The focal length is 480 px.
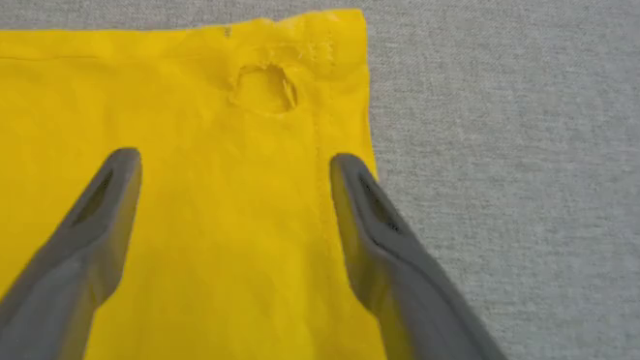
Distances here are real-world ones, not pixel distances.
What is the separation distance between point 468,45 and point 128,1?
4.73 inches

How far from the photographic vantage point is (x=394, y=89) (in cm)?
16.2

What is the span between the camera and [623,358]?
148mm

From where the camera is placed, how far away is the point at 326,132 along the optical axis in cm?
14.6

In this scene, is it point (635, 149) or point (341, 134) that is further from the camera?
point (635, 149)

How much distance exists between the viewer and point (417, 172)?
152 millimetres

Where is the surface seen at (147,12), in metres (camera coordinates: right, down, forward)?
(-0.059, -0.058, 0.154)

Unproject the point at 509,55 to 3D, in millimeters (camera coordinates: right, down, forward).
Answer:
(64, -43, 177)

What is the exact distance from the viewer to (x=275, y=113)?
5.65 inches

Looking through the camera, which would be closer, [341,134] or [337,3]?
[341,134]

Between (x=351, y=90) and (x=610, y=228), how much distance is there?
0.276ft

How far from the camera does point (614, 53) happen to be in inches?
7.43

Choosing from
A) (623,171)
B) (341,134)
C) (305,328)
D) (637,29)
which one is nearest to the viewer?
(305,328)

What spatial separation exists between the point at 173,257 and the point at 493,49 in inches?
5.07

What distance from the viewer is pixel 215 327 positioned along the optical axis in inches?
4.79

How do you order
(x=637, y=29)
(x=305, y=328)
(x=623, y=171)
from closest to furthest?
(x=305, y=328), (x=623, y=171), (x=637, y=29)

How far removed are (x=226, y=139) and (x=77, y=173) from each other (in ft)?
0.144

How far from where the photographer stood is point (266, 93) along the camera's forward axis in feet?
0.476

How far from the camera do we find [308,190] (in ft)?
0.453

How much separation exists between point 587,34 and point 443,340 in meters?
0.160

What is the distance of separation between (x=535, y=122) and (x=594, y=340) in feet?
0.210

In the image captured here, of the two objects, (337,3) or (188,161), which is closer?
(188,161)

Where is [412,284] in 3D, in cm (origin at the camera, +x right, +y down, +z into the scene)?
(1.4, 1.5, 8.0)
